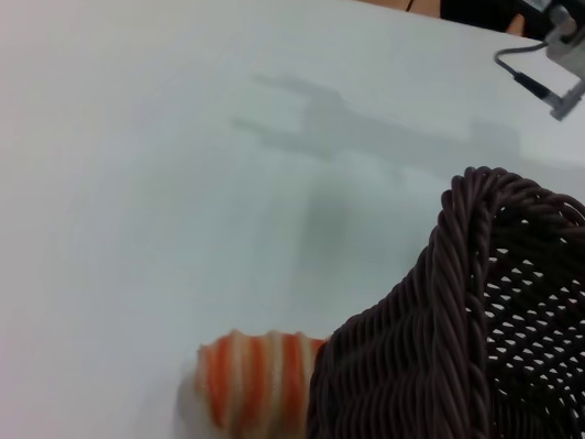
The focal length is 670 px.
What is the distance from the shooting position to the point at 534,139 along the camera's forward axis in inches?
26.46

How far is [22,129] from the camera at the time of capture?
1.815 feet

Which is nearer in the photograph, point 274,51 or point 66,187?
point 66,187

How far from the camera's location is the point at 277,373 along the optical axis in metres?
0.39

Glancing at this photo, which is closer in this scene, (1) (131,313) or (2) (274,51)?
(1) (131,313)

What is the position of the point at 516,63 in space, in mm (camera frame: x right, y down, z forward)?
(252, -176, 777)

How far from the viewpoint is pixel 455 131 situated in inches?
25.86

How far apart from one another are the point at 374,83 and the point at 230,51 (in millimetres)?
149

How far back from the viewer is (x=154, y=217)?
513mm

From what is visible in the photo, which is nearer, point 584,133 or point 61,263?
point 61,263

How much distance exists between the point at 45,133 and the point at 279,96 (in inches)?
8.60

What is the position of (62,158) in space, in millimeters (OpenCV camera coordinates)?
(-186, -49, 538)

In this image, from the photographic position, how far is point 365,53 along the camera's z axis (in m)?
0.72

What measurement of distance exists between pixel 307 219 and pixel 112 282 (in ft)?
0.53

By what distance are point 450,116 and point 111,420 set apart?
441mm

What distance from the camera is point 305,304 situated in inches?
19.00

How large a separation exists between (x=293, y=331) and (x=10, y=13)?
438 mm

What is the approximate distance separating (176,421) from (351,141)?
313mm

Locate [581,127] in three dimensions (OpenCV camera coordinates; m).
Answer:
(0.294, -0.094, 0.706)

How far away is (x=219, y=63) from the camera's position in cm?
66.4

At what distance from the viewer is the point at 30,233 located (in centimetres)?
48.2
